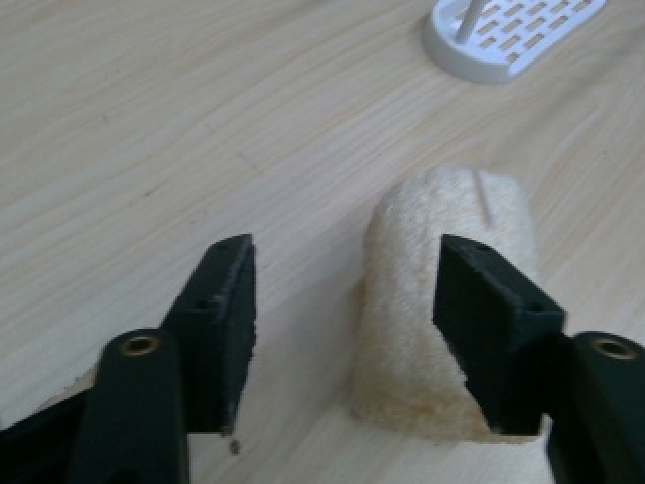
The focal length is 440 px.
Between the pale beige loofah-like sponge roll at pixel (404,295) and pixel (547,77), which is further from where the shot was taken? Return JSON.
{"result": "pixel (547,77)"}
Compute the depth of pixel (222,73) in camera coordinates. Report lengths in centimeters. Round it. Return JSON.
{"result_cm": 24}
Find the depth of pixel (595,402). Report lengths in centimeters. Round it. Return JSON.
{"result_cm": 6}
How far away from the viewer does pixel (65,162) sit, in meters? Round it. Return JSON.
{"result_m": 0.20}
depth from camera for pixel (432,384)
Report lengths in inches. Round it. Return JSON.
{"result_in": 5}
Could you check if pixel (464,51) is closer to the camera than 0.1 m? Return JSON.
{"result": false}
